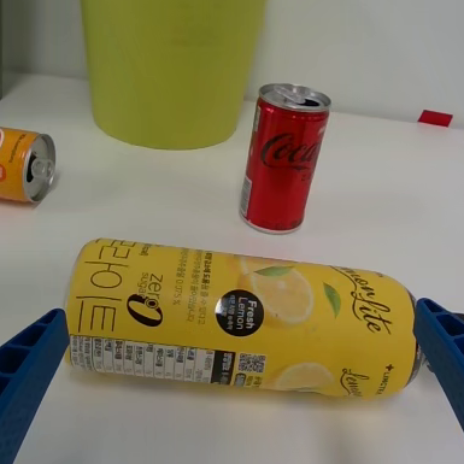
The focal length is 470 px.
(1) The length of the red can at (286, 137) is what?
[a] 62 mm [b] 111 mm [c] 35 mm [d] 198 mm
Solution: b
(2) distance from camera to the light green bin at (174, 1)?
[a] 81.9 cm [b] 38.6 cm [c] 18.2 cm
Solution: b
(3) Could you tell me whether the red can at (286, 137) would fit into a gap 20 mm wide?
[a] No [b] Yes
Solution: a
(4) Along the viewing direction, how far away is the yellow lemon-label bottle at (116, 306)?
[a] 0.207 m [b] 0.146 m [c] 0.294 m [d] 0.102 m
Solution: a
